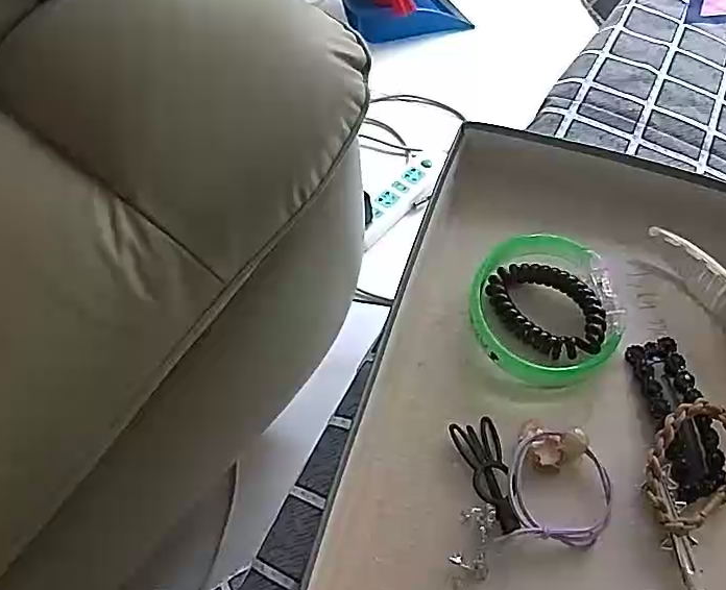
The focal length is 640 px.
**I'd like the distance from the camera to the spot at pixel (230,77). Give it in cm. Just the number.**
52.0

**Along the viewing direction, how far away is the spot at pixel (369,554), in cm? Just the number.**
26.7

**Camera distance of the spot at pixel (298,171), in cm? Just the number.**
52.2

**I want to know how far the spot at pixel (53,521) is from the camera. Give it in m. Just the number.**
0.516

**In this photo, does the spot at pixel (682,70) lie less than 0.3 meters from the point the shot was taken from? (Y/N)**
N.

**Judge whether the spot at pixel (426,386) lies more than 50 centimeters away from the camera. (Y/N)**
N.

